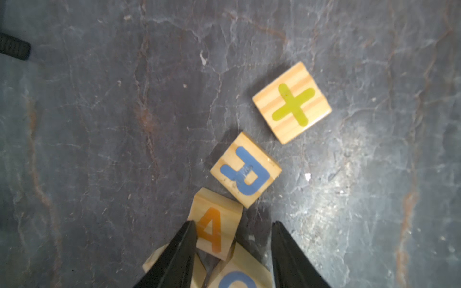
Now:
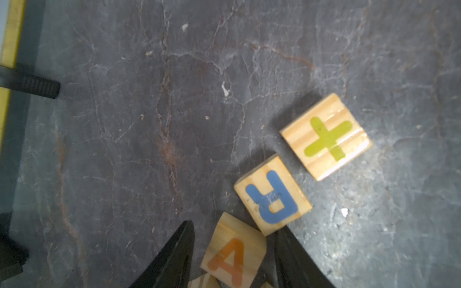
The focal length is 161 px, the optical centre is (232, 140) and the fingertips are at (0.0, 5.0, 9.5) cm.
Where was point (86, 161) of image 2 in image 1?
[59, 128]
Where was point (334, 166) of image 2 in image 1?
[298, 130]
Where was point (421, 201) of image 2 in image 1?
[372, 166]
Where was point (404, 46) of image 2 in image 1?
[366, 25]
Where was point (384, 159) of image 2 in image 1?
[344, 128]
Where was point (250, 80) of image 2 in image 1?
[227, 50]
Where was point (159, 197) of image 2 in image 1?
[135, 164]
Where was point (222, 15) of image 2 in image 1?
out of view
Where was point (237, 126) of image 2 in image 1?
[213, 95]
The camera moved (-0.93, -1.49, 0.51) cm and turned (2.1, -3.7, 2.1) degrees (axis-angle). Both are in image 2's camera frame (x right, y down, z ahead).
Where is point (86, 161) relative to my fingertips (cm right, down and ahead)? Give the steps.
Same point in image 1: (59, 128)
Lens distortion: small, but non-square pixels can throw off triangulation
Depth ~ 12.8 cm
Right of the camera = (x - centre x) * depth / focal length = (86 - 232) * 12.8 / 161 = -11.6 cm
Down from the camera = (y - centre y) * depth / focal length = (161 - 140) * 12.8 / 161 = 1.7 cm
From the fingertips = (right, down, depth) - fingertips = (-11.6, 1.7, 12.8) - (0.0, 5.0, 9.5) = (-11.6, -3.3, 3.3) cm
Between the fingers? no
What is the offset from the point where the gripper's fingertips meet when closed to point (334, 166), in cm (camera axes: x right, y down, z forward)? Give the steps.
Same point in image 1: (298, 130)
Lens distortion: small
Without the rotation = (298, 130) rotated by (-2.1, 3.7, -2.1) degrees = (310, 133)
Shift in y = 133 - 166 = -33 px
Pixels from centre = 133 - 140 = -7 px
Depth = (focal length * move down - pixels from centre * move ahead) / shift = (161 * (-1.49) - (-7) * 0.51) / (-33) = (-239.89 - (-3.57)) / (-33) = -236.32 / (-33) = 7.2 cm
Right of the camera = (x - centre x) * depth / focal length = (334 - 232) * 7.2 / 161 = 4.6 cm
Down from the camera = (y - centre y) * depth / focal length = (166 - 140) * 7.2 / 161 = 1.2 cm
From the fingertips = (right, down, depth) - fingertips = (4.6, 1.2, 7.2) - (0.0, 5.0, 9.5) = (4.6, -3.8, -2.3) cm
Between the fingers? no
